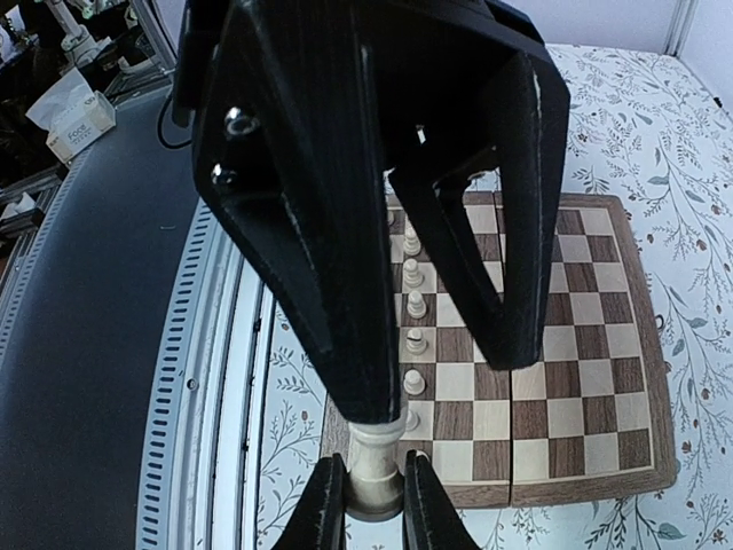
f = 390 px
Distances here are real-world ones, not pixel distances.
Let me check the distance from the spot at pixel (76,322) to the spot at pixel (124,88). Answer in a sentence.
From the spot at pixel (76,322) to the spot at pixel (124,88) it is 0.641 m.
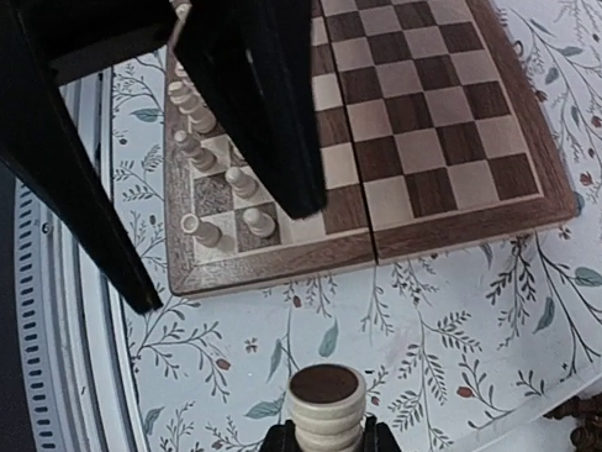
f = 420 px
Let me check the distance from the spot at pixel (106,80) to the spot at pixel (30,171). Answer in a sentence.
From the spot at pixel (106,80) to the spot at pixel (30,171) it is 0.378 m.
